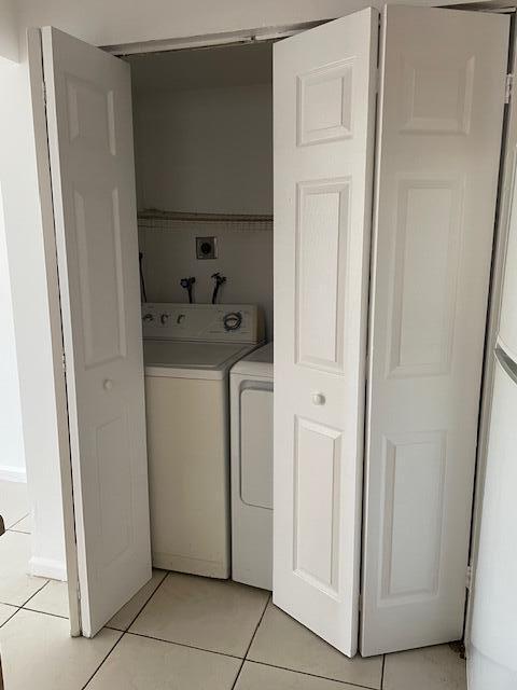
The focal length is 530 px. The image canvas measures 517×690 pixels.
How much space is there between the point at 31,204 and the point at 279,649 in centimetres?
191

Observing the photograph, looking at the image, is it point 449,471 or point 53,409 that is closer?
point 449,471

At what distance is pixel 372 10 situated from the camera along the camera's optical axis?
149cm

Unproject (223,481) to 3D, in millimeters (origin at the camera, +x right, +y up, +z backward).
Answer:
(-148, -575, -2244)

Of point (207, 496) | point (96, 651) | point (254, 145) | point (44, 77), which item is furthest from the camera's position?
point (254, 145)

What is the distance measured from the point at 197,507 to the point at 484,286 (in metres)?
1.46

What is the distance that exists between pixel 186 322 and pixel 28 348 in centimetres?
84

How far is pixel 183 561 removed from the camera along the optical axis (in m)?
2.37

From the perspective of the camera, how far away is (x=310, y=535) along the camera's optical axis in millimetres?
1967

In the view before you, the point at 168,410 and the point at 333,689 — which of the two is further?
the point at 168,410

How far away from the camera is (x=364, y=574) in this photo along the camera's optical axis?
72.2 inches

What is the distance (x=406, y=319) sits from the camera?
168 cm

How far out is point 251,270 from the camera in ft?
9.39

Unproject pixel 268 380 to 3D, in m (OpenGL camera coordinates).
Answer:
(0.04, -0.14, -2.10)

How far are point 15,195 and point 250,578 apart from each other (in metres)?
1.84

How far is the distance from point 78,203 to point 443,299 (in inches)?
48.3

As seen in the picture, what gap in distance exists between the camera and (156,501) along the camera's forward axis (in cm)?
235

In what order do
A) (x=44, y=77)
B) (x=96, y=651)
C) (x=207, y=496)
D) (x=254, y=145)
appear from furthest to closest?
(x=254, y=145) → (x=207, y=496) → (x=96, y=651) → (x=44, y=77)

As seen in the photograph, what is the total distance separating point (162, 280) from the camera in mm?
3018

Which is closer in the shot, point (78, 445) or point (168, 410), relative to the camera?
point (78, 445)

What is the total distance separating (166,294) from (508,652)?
2333 mm

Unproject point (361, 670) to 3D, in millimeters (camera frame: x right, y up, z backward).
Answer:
(357, -1128, -1847)

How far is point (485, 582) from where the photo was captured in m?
1.42
